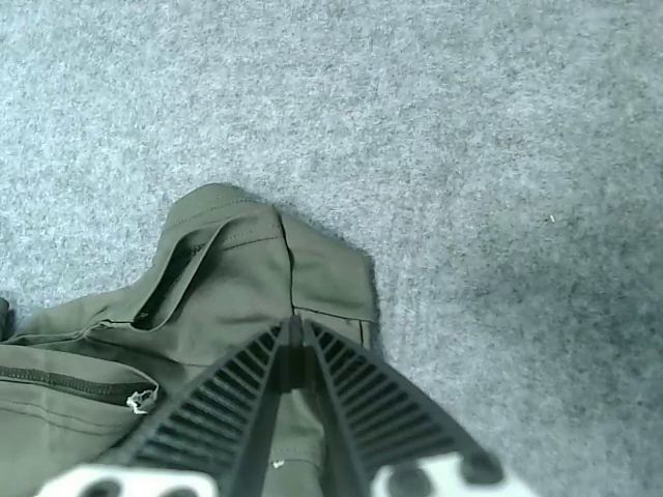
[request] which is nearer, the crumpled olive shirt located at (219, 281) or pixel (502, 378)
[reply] Pixel (502, 378).
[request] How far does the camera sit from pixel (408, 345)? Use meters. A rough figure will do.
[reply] 0.23 meters.
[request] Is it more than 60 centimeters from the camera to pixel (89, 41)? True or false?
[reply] False.
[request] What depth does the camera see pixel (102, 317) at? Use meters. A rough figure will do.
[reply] 0.27 meters.
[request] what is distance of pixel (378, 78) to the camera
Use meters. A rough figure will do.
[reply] 0.27 meters.
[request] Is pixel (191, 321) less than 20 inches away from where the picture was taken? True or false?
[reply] True.
